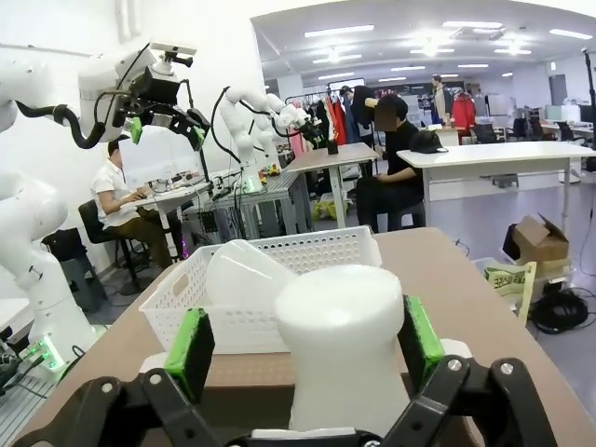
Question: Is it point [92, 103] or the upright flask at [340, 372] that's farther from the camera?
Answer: point [92, 103]

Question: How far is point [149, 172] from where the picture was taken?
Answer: 2.31 metres

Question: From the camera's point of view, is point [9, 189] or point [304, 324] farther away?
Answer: point [9, 189]

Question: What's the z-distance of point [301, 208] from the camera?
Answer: 2.71 metres

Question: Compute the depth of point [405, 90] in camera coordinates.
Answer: 5.50 metres

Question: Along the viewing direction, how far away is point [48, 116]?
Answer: 0.54 metres

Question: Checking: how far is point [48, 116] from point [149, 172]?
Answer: 1.87 metres

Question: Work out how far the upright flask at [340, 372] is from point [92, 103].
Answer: 0.62 metres

